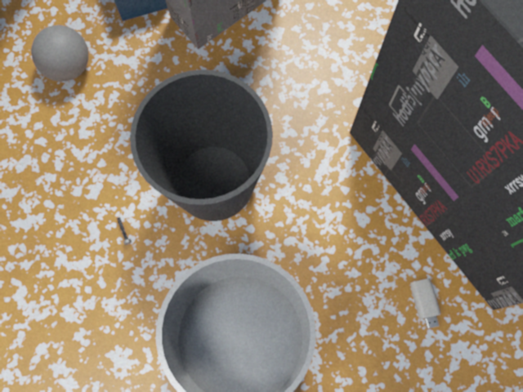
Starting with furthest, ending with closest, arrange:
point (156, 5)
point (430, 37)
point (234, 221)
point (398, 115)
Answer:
1. point (156, 5)
2. point (234, 221)
3. point (398, 115)
4. point (430, 37)

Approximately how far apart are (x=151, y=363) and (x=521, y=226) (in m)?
0.249

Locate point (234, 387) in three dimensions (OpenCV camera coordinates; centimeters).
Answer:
(-1.8, 12.5, 42.8)

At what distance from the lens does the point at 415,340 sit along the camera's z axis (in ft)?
1.440

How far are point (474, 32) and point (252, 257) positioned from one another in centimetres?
17.4

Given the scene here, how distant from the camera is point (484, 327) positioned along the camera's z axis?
0.441 meters

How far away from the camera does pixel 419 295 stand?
43.9 centimetres

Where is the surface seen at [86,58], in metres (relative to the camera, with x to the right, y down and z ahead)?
(-0.126, -0.099, 0.469)

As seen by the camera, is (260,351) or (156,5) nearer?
(260,351)

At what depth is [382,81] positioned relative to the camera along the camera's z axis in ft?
1.219

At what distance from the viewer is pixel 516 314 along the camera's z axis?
17.44 inches

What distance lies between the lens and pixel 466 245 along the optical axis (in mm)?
413

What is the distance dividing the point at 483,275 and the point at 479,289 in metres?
0.025

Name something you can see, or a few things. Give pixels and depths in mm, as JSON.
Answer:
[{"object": "cup", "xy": [203, 142], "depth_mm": 460}]

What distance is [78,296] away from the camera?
1.466 ft

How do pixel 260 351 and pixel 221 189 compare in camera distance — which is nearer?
pixel 260 351

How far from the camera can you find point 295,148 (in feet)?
1.553

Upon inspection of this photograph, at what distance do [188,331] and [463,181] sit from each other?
0.203 meters
